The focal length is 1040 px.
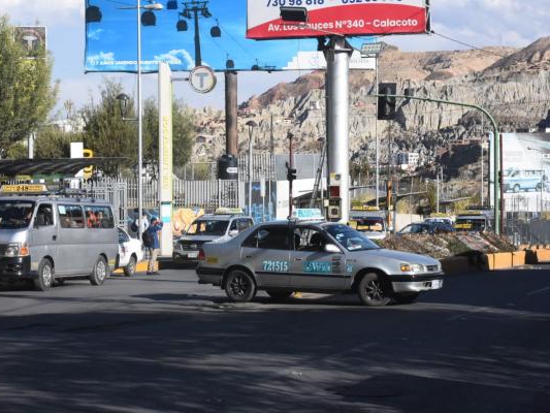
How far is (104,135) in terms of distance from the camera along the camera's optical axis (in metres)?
62.7

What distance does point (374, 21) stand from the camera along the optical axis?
36.4 meters

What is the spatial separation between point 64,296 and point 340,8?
17946mm

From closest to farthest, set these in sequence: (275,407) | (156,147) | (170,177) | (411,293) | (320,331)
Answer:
(275,407) → (320,331) → (411,293) → (170,177) → (156,147)

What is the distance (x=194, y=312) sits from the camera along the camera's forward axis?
18.4 metres

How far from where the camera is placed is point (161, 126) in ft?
133

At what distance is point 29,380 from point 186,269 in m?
24.6

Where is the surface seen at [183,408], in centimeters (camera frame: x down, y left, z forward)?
(177, 81, 914)

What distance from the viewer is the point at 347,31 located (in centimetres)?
3611

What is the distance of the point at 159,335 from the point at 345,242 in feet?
18.6

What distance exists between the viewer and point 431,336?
14.7m

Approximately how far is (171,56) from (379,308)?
3414 centimetres

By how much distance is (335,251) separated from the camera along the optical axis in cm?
1918

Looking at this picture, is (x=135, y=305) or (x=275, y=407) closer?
(x=275, y=407)

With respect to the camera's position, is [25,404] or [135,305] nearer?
[25,404]

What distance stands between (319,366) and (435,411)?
270cm

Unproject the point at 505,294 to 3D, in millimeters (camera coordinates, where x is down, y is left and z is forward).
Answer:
(1912, -4988, 22531)

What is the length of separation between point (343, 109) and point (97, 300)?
48.2 ft

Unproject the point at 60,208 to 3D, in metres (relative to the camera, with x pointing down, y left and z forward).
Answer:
(0.04, 5.03, 24.41)

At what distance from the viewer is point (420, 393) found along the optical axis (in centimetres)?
1005

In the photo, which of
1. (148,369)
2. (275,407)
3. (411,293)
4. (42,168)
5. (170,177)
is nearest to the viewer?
(275,407)

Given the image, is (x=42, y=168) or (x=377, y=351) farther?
(x=42, y=168)

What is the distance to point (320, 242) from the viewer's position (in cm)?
1939
